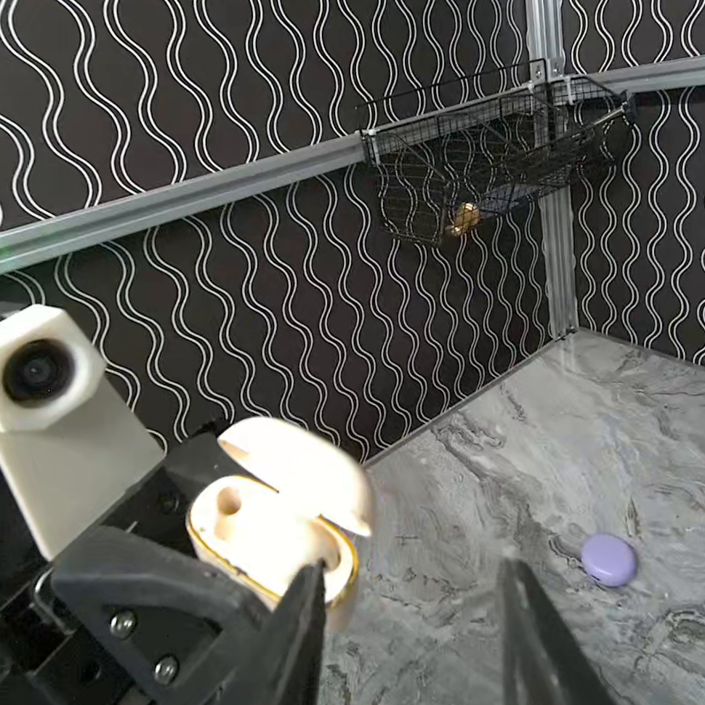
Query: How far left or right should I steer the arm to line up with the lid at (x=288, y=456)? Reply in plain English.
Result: 3.4 centimetres to the left, approximately.
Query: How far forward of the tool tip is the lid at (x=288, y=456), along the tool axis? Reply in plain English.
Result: Approximately 4.6 centimetres.
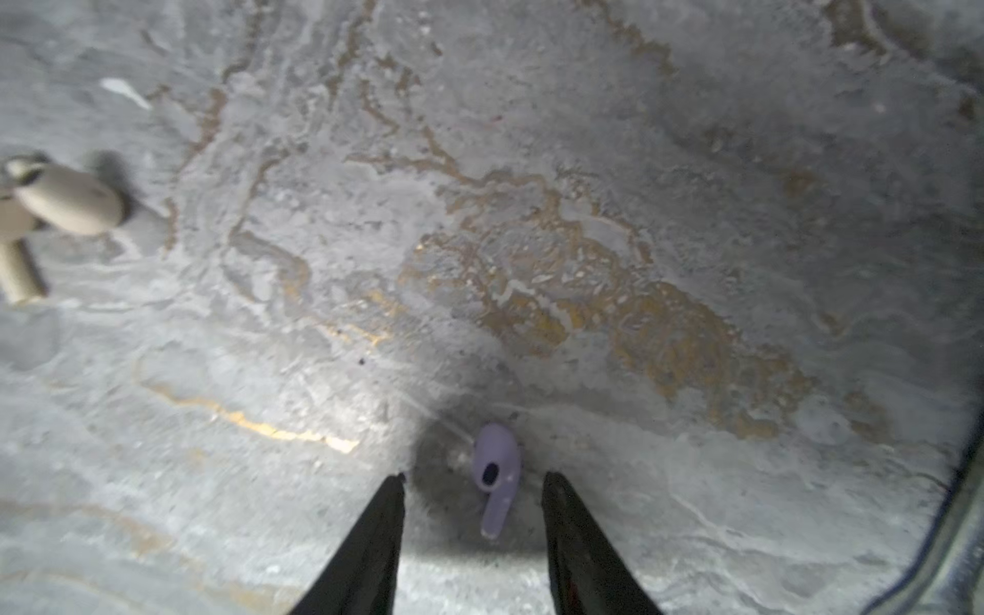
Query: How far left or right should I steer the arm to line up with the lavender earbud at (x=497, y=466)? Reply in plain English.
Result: 0.8 centimetres to the right, approximately.
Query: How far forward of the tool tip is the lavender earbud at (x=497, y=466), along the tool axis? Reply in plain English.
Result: Approximately 0.5 centimetres.
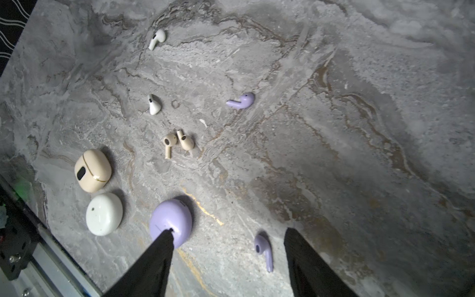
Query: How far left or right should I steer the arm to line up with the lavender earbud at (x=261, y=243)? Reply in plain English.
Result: 3.2 centimetres to the right, approximately.
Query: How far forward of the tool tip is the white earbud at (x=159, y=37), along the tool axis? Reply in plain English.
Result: Approximately 22.1 centimetres.
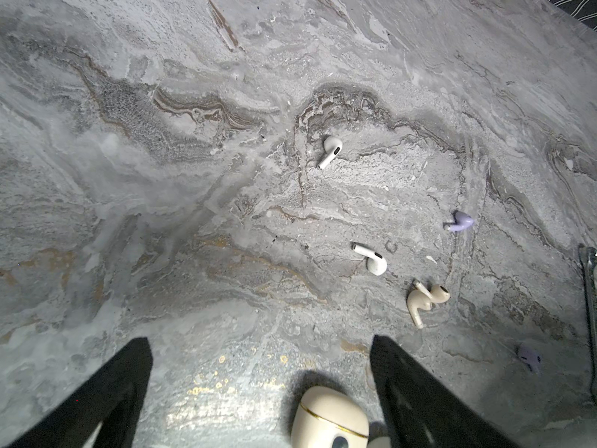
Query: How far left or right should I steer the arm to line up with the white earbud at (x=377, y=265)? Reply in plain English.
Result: 10.1 centimetres to the right, approximately.
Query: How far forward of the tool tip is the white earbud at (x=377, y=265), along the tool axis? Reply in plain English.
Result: Approximately 11.0 centimetres.
